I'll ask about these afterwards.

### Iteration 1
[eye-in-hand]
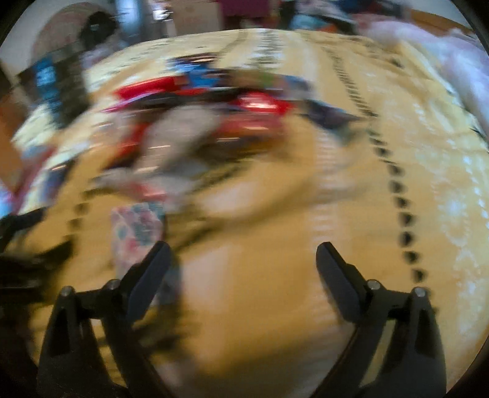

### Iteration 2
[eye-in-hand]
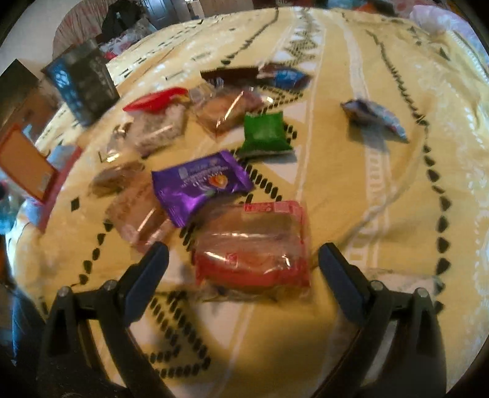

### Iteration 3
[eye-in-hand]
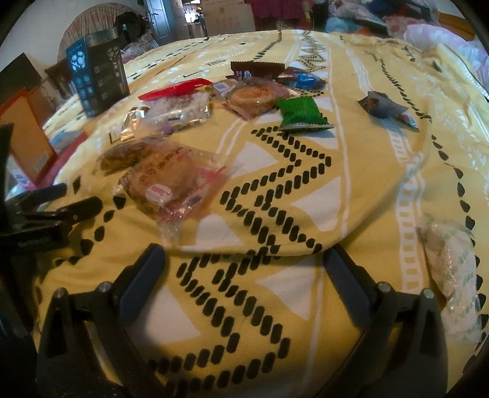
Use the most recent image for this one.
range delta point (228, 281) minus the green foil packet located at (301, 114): -6.3cm
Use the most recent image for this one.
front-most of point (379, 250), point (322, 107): Point (379, 250)
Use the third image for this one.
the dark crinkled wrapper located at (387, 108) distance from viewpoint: 15.0cm
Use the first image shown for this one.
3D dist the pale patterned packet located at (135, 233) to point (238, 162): 10.0cm
